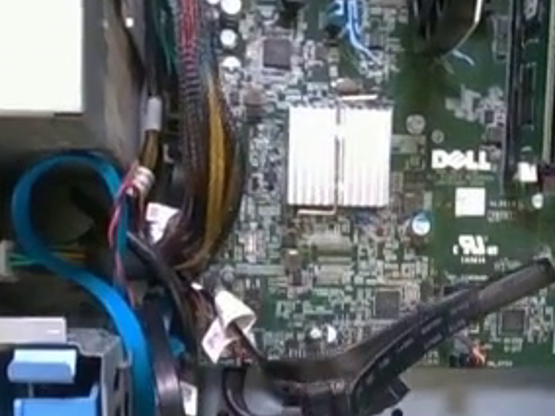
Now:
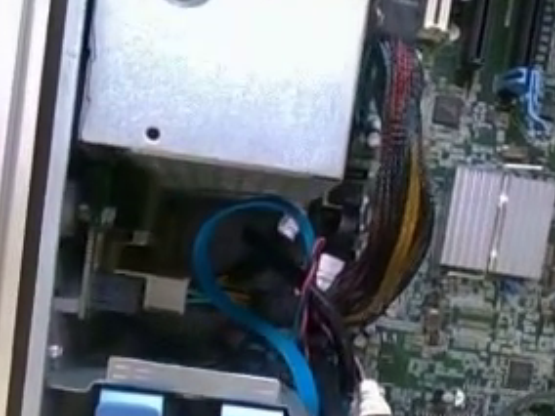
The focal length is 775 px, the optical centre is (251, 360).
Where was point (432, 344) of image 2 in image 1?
[297, 284]
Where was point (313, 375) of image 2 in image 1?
[138, 319]
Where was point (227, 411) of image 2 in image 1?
[19, 354]
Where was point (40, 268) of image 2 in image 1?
out of view
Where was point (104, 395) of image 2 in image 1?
out of view
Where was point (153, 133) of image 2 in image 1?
out of view
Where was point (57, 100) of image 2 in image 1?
out of view
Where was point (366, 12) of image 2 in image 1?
out of view
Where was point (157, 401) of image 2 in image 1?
out of view
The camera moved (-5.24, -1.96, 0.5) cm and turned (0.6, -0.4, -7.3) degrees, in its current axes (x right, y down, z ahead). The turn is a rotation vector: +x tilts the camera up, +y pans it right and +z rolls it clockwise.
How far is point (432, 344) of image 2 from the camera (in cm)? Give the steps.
Match in image 1: (297, 284)
Lens distortion: small
Without the rotation = (297, 284) rotated by (-0.6, 0.4, 7.3) degrees = (311, 299)
Disparity in x = 311 - 432 = -121 px
Pixels from centre = 311 - 251 = 60 px
Depth = (focal length * move right - pixels from centre * move ahead) / disparity = (775 * (-5.24) - 60 * 0.5) / (-121) = (-4061 - 30) / (-121) = -4091 / (-121) = 33.8 cm
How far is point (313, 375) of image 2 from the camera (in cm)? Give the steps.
Match in image 1: (138, 319)
Lens distortion: small
Without the rotation = (138, 319) rotated by (-0.6, 0.4, 7.3) degrees = (149, 313)
Disparity in x = 149 - 313 = -164 px
Pixels from centre = 149 - 251 = -102 px
Depth = (focal length * move right - pixels from centre * move ahead) / disparity = (775 * (-5.24) - (-102) * 0.5) / (-164) = (-4061 - (-51)) / (-164) = -4010 / (-164) = 24.5 cm
